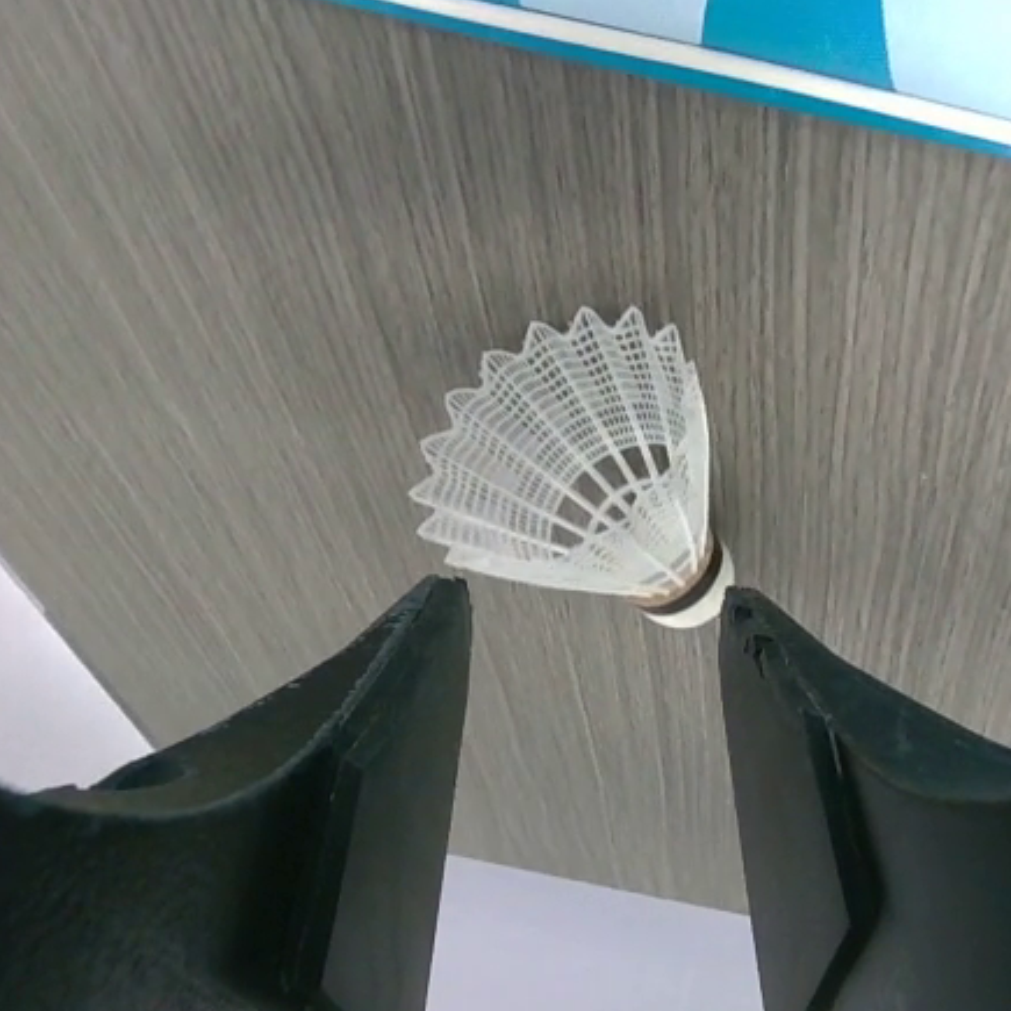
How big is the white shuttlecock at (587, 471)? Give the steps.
Real span ≈ 6.6 cm
Edge pixels: (556, 587), (632, 309)
Span in the image = sqrt((632 - 556)^2 + (587 - 309)^2) = 288 px
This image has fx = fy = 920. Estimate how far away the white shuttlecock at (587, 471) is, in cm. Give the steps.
Distance = focal length * real span / span in the image = 920 * 6.6 / 288 = 21.1 cm
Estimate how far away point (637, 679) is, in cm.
28.7
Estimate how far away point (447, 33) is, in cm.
15.8
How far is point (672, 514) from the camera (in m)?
0.202
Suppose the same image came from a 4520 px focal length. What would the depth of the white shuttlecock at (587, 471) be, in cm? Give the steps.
Distance = focal length * real span / span in the image = 4520 * 6.6 / 288 = 103.6 cm
